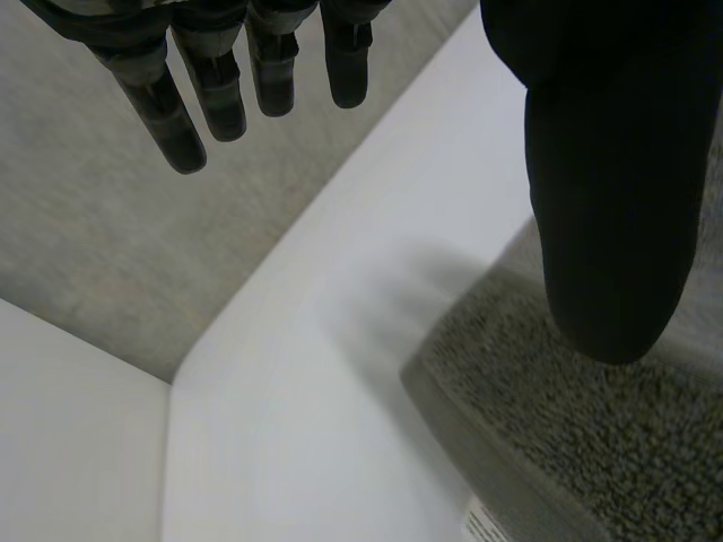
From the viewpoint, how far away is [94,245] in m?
0.494

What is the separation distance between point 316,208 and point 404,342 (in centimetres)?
30.4

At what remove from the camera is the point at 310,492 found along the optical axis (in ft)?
0.799

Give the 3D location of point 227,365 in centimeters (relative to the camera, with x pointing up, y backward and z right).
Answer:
(-9.1, -44.5, -13.6)

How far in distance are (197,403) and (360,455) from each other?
275 mm

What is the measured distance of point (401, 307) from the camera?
11.71 inches

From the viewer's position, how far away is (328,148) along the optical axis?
550mm

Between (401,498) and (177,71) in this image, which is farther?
(177,71)

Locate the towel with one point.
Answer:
(566, 440)

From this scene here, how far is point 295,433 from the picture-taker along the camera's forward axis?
28.8 cm

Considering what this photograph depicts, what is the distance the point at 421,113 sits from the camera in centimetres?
48.1

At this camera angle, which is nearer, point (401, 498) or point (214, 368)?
point (401, 498)

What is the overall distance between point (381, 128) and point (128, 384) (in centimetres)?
41.9

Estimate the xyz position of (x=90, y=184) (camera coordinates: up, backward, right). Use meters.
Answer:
(0.097, -0.475, -0.293)

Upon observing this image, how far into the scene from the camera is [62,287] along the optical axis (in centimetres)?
49.7

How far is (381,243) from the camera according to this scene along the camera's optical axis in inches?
14.80

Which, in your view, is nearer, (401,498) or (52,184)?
(401,498)

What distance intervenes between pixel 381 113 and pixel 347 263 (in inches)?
10.05
